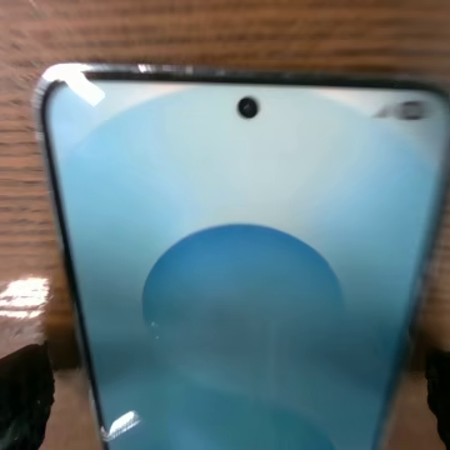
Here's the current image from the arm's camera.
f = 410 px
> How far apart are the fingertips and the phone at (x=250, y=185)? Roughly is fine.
5 cm
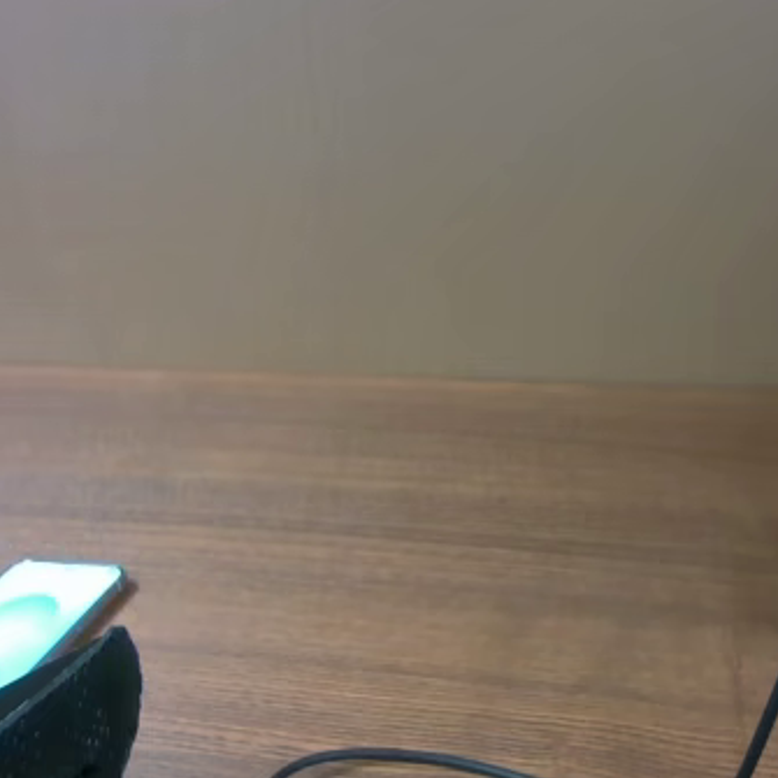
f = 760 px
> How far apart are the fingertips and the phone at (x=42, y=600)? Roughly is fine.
38 cm
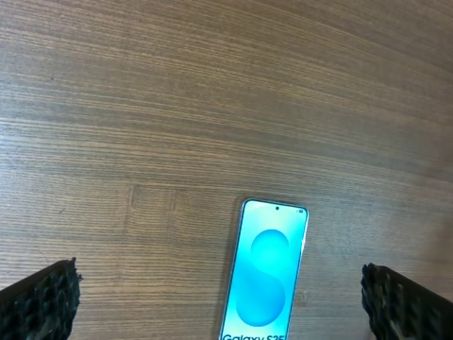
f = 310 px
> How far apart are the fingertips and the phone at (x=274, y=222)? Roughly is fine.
21 cm
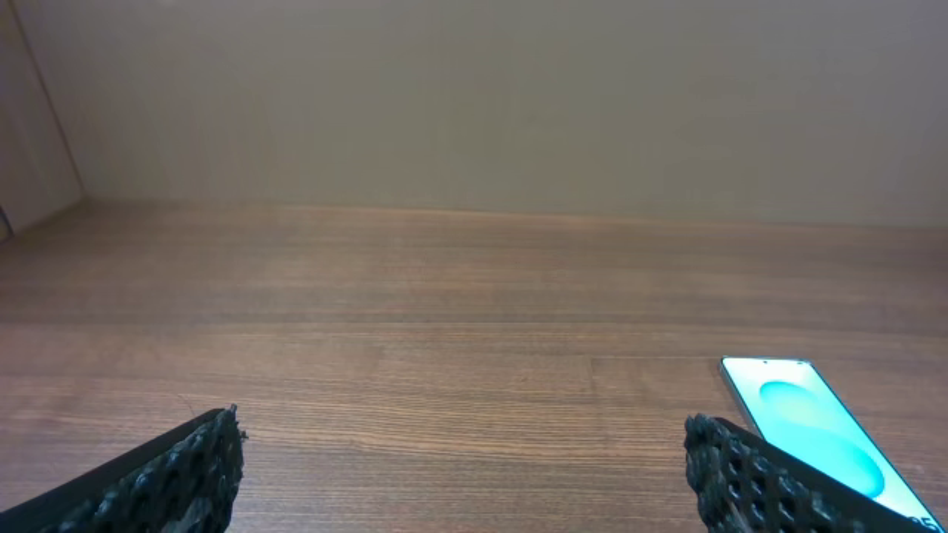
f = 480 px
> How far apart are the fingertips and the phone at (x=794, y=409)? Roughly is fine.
33 cm
